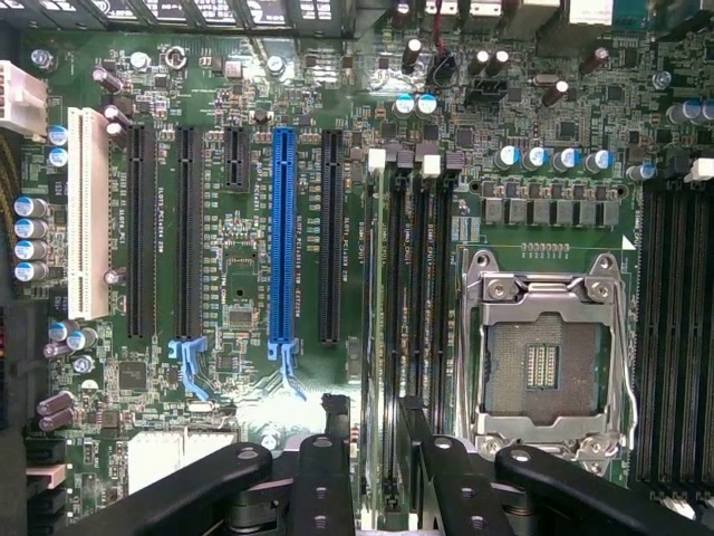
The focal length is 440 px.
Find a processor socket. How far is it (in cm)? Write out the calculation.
Pixel: (543, 363)
Opposite edges: (456, 359), (629, 364)
Span in the image = sqrt((629 - 456)**2 + (364 - 359)**2) = 173 px
Real span ~ 7.7 cm
Depth = focal length * real span / span in the image = 440 * 7.7 / 173 = 19.6 cm
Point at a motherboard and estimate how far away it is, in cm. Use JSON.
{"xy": [266, 226], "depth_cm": 19.3}
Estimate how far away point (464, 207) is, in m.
0.195
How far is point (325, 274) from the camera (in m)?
0.192
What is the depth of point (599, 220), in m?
0.191
